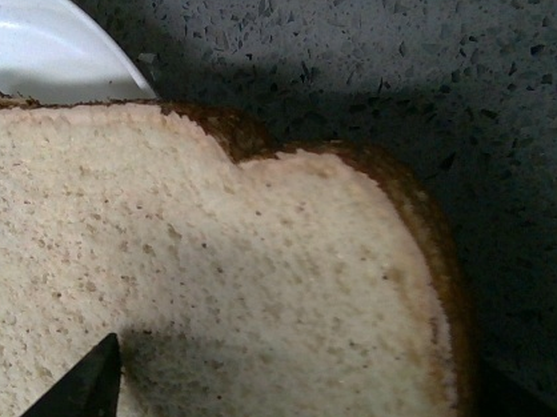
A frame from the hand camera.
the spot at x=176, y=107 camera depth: 8.6 cm
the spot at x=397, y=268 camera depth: 7.0 cm
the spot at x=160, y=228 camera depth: 8.9 cm
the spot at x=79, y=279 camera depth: 10.3 cm
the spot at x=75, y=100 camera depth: 13.1 cm
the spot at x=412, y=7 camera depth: 10.5 cm
